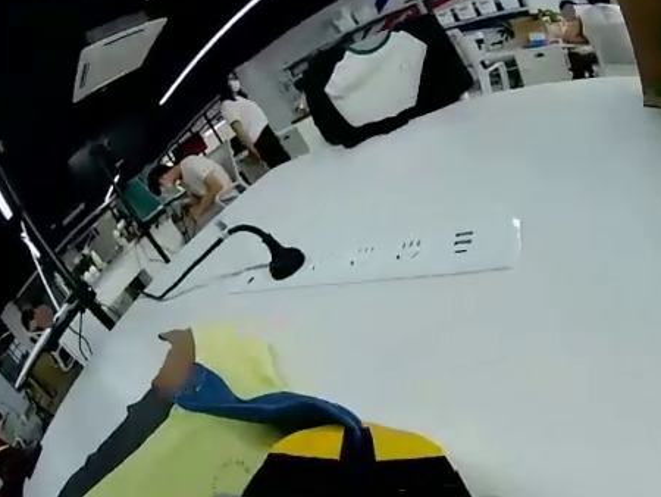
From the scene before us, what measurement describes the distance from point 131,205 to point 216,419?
187.4cm

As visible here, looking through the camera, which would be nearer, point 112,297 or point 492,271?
point 492,271

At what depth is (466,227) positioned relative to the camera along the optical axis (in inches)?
8.55

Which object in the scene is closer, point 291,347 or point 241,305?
point 291,347

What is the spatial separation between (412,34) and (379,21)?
4472 millimetres

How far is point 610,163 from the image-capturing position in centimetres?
18.4

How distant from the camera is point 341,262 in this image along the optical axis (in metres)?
0.266

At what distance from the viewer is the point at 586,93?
0.353 m

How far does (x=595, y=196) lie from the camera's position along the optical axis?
16.6cm

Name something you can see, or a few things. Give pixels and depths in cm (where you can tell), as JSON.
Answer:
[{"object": "white power strip", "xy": [398, 250], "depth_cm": 23.6}, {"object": "garment", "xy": [259, 406]}]

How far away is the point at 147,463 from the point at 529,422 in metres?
0.241

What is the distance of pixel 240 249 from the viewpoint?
1.479 feet

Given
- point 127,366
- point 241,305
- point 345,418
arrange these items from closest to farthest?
point 345,418 < point 241,305 < point 127,366

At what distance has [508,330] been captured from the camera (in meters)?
0.129

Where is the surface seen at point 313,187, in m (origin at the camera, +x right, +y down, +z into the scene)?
(-0.030, -0.106, 0.531)

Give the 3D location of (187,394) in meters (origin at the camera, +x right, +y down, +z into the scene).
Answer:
(-0.112, 0.107, 0.200)

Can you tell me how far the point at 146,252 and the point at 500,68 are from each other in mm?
2775

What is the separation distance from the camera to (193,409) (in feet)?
0.600
